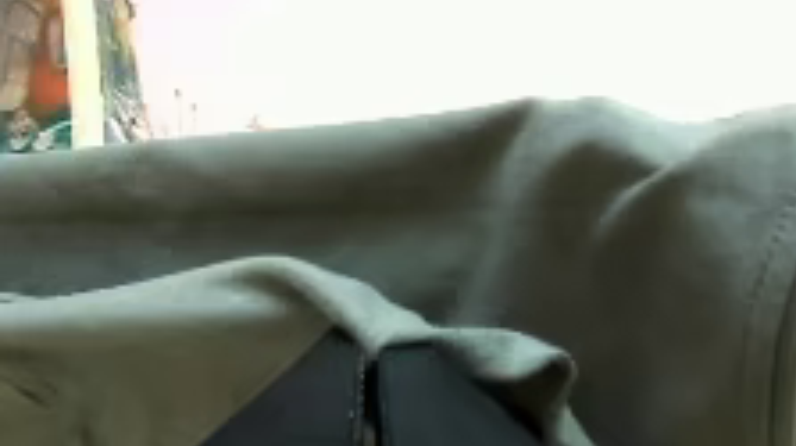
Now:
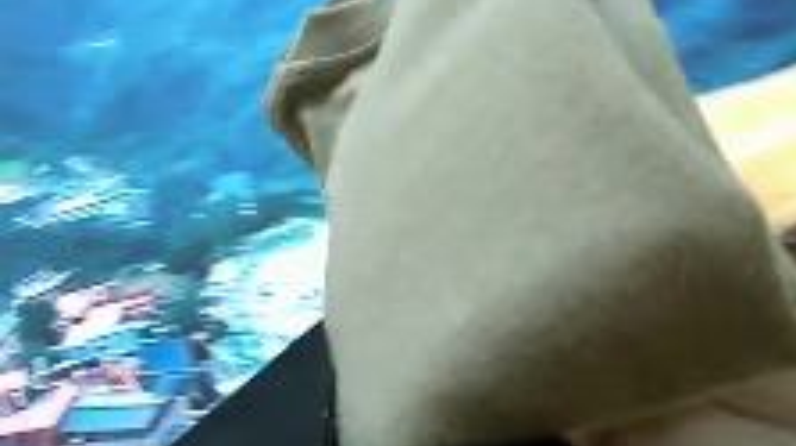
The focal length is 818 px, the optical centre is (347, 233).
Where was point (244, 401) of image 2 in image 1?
on the gripper
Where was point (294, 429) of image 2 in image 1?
on the gripper
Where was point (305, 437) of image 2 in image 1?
on the gripper
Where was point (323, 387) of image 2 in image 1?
on the gripper
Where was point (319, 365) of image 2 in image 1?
on the gripper
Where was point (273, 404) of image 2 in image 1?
on the gripper
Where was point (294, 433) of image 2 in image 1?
on the gripper
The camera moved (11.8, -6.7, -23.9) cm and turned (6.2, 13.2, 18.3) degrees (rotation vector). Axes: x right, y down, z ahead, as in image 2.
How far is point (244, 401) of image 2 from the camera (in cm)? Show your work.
Match in image 1: it moves with the camera, so can't triangulate
Depth ~ 12.1 cm
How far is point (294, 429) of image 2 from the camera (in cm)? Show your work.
Match in image 1: it moves with the camera, so can't triangulate
Depth ~ 11.2 cm
